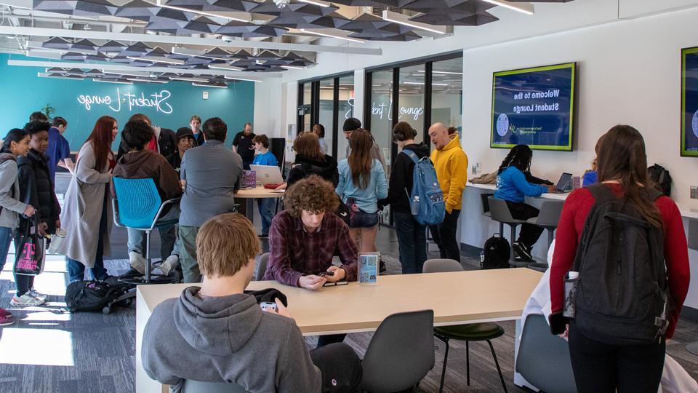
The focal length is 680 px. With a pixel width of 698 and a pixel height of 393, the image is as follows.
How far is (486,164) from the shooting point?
8.73 meters

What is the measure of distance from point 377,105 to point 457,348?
741cm

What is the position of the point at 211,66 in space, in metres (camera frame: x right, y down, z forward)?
(-2.82, -2.67, 13.96)

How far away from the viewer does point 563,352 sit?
9.75 ft

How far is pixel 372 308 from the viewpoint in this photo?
299cm

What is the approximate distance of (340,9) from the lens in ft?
28.7

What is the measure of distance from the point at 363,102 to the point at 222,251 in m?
10.0

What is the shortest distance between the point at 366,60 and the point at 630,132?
9.54m

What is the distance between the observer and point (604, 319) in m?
2.34

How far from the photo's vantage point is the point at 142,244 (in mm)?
6477

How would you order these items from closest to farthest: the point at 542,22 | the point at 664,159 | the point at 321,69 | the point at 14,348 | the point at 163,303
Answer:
the point at 163,303 → the point at 14,348 → the point at 664,159 → the point at 542,22 → the point at 321,69

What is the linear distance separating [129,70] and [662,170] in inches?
506

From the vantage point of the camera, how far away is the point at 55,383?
397cm

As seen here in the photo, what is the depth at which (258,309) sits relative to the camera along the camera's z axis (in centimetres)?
203

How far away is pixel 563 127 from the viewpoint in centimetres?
736

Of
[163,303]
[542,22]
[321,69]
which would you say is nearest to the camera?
[163,303]

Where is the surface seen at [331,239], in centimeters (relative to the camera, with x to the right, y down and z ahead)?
(-9, 22, 358)

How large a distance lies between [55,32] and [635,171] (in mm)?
8939

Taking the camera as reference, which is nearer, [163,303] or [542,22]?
[163,303]

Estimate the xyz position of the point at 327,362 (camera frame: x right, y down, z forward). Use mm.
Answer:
(-83, 638, 2623)

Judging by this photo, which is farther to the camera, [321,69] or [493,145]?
[321,69]

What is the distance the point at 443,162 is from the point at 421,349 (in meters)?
4.25

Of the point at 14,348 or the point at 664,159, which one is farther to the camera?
the point at 664,159
